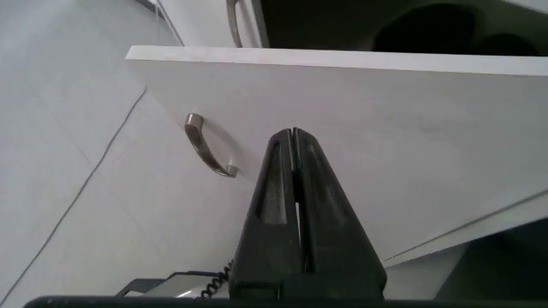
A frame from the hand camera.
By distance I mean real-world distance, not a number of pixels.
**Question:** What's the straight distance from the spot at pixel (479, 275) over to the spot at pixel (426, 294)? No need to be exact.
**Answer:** 0.18 m

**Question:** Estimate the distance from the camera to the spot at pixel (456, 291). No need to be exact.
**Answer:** 0.73 m

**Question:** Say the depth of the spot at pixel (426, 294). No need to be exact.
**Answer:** 0.83 m

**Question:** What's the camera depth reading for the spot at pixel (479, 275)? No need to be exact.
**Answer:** 0.70 m

